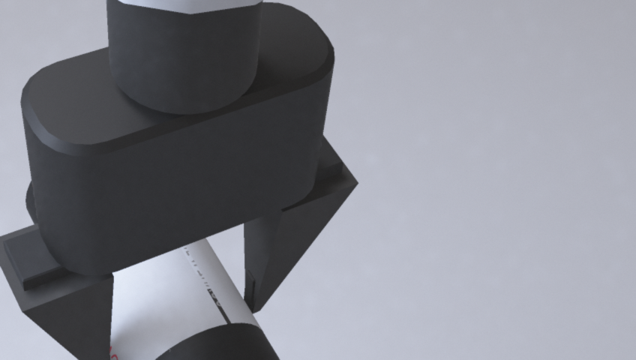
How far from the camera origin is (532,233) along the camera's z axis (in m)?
0.971

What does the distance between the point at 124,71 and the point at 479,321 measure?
23.94 inches

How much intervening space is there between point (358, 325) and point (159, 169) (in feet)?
1.841

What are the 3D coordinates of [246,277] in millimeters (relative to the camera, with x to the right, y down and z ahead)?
(-27, 37, 429)

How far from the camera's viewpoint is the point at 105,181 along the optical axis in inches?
12.15

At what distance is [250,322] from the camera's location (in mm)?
416

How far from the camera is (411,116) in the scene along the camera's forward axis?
3.784 ft

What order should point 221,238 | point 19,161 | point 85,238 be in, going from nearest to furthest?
1. point 85,238
2. point 221,238
3. point 19,161

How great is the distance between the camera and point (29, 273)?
34.2 cm

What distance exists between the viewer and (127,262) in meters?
0.342

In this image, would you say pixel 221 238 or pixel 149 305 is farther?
pixel 221 238

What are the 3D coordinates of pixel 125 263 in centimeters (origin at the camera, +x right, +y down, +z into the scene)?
(-5.9, 2.6, 34.2)

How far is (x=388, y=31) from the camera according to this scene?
52.71 inches

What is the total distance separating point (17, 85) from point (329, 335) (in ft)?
1.748

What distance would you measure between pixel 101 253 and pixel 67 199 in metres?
0.026

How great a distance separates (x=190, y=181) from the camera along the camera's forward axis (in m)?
0.329

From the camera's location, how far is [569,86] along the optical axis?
3.992ft

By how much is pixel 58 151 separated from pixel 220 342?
125 mm

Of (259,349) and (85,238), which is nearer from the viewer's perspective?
(85,238)

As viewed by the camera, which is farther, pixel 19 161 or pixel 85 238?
pixel 19 161

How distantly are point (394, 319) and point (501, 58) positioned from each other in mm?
501

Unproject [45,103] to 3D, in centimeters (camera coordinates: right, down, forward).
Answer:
(-7.5, -2.1, 30.6)

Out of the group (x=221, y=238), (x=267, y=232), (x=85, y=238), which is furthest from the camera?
(x=221, y=238)
